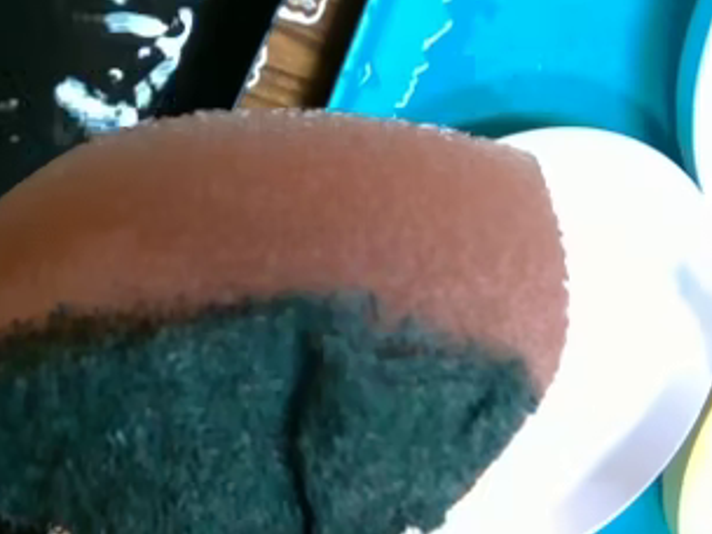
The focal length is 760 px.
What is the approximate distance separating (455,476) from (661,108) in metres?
0.272

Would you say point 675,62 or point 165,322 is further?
point 675,62

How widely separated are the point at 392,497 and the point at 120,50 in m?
0.190

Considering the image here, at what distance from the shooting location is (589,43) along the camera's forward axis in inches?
11.23

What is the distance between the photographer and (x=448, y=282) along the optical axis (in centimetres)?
6.8

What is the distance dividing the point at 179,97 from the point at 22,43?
4.9 centimetres

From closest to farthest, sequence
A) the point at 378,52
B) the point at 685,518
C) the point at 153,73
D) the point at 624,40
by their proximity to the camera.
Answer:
the point at 153,73 < the point at 378,52 < the point at 624,40 < the point at 685,518

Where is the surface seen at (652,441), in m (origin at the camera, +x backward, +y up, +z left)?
(-0.346, -0.074, -0.124)

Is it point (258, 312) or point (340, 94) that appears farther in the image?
point (340, 94)

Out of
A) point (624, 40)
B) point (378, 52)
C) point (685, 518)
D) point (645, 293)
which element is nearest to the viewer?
point (378, 52)

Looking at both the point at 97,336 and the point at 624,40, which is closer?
the point at 97,336

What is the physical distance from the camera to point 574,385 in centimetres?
33.6

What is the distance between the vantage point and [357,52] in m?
0.249

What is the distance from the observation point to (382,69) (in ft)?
0.843

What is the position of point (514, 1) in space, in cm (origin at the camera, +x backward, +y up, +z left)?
(-26.8, 9.2, -5.4)

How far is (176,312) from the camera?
6.2 cm

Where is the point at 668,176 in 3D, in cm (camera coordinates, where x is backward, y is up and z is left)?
(-29.0, 3.3, -11.2)

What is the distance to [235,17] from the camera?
0.230 m

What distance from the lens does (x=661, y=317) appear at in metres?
0.330

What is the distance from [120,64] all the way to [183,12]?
25mm

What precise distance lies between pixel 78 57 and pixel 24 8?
0.020m

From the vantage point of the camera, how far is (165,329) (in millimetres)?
62
